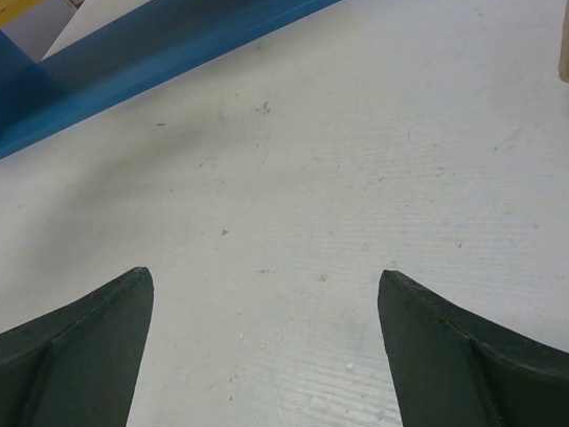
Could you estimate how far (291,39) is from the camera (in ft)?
1.472

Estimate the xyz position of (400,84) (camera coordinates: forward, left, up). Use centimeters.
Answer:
(34.6, -8.7, 9.7)

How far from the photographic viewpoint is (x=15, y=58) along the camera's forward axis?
0.661 metres

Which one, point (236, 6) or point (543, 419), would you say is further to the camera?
point (236, 6)

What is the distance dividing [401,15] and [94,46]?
451 mm

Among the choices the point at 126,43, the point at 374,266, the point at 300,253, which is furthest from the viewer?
the point at 126,43

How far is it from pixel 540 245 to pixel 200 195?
0.815 feet

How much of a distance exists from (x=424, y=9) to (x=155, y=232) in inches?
11.48

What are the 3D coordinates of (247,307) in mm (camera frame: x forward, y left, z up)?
(293, 24, -61)

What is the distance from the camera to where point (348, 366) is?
0.242 meters

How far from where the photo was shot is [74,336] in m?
0.089

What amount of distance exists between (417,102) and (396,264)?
130mm

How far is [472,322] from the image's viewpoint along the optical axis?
0.098m

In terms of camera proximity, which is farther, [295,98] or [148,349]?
[295,98]

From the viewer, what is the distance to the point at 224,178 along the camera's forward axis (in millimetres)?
376

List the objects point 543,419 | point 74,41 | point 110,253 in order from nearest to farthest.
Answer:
point 543,419
point 110,253
point 74,41

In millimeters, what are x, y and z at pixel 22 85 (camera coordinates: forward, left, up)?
(665, 390, 191)

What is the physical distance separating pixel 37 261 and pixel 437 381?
1.407 ft

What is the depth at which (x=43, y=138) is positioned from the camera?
1.890ft

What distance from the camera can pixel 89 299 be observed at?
0.110 metres

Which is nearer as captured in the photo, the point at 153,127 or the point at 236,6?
the point at 153,127

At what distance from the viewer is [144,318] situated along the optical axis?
14.0 cm

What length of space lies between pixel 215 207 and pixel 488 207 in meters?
0.197
